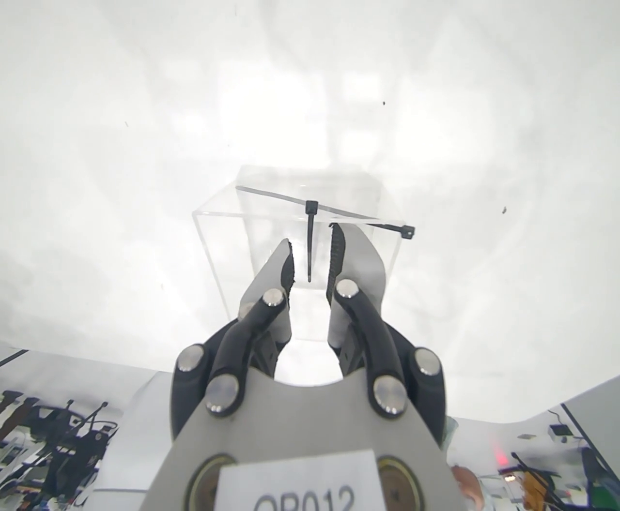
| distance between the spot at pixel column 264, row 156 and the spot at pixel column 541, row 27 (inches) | 5 |
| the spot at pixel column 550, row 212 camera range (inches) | 5 |
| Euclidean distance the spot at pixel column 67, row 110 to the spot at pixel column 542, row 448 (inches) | 155 |
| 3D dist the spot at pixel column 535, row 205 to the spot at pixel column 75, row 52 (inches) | 10 |
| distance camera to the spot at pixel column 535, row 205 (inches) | 5 |
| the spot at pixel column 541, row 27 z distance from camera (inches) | 3 |
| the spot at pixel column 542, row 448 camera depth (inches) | 88 |
